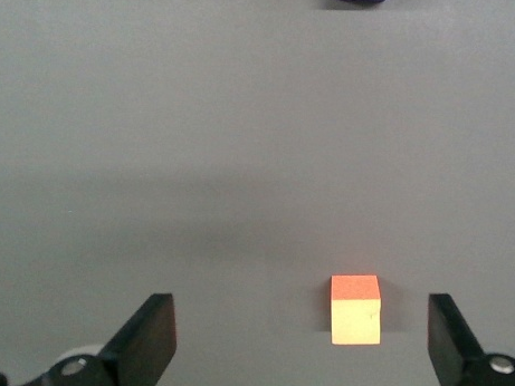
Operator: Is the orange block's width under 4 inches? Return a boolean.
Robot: true
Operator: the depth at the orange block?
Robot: Somewhere near 21.4 inches.
